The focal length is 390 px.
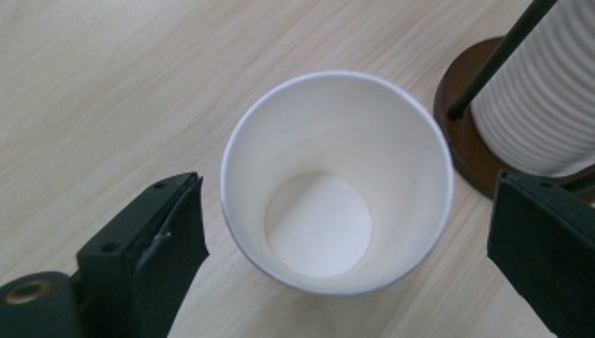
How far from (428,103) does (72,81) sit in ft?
0.657

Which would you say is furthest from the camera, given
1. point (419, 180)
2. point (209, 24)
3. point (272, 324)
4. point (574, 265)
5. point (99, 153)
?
point (209, 24)

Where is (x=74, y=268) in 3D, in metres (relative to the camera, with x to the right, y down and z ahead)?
(-0.104, 0.047, 0.184)

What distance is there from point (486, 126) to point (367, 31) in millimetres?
93

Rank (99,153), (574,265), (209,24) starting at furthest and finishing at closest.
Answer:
(209,24)
(99,153)
(574,265)

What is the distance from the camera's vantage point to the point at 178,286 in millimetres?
83

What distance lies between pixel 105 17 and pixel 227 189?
0.602 ft

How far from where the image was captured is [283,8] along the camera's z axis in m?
0.242

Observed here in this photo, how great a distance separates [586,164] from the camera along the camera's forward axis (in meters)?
0.182

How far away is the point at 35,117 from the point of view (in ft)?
0.691

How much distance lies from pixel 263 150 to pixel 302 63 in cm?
9.5

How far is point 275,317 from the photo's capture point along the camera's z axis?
0.181 m

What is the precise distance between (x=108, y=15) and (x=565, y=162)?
0.261m

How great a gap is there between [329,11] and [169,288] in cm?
20.9

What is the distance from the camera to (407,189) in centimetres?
15.1

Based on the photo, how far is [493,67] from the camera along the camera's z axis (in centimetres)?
16.4

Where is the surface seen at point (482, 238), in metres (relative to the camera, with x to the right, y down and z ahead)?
(0.095, 0.035, 0.196)

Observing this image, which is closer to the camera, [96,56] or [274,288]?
[274,288]

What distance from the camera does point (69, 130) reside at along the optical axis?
0.209 m

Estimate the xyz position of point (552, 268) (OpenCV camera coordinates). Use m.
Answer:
(0.050, 0.019, 0.074)

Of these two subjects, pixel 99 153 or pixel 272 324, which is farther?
pixel 99 153

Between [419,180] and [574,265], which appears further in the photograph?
[419,180]

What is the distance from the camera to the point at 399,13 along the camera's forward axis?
24.4 cm
